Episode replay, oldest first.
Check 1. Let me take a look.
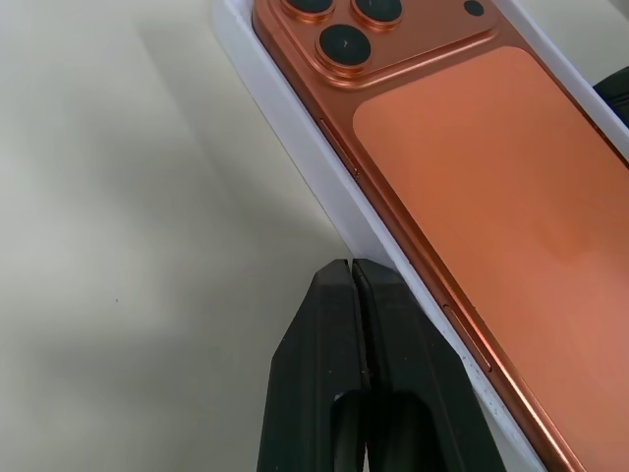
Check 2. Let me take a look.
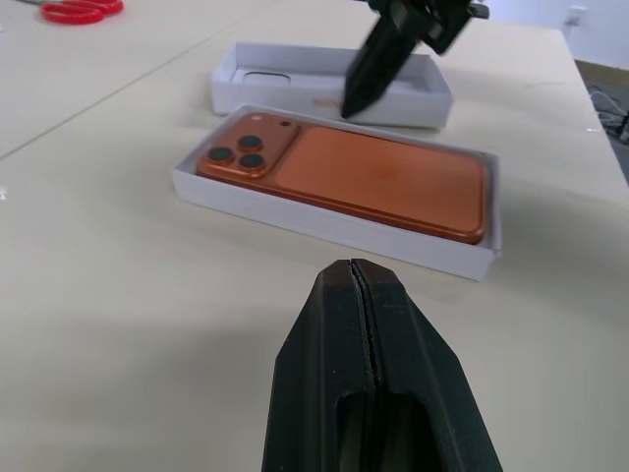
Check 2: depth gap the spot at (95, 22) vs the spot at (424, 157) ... 22 centimetres
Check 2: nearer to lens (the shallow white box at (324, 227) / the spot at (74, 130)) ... the shallow white box at (324, 227)
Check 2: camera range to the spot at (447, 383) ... 6 centimetres
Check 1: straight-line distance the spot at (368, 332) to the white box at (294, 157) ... 5 centimetres
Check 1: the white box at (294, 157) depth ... 10 centimetres
